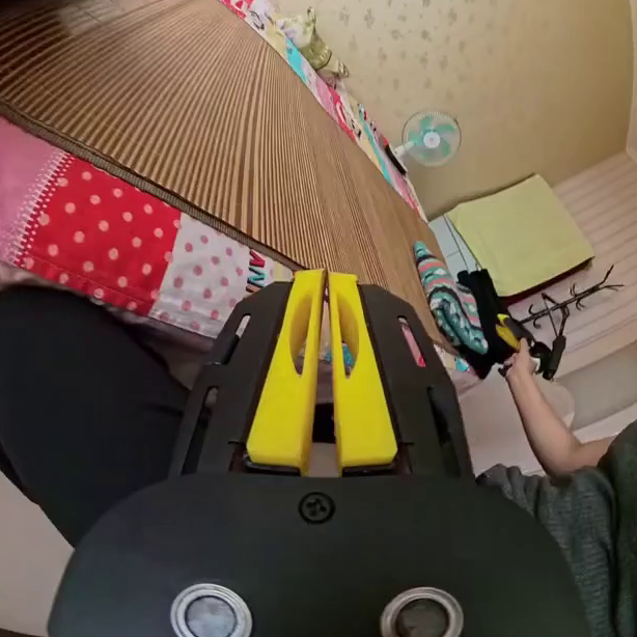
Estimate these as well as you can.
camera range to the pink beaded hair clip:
No pink beaded hair clip visible.
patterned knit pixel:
(451, 302)
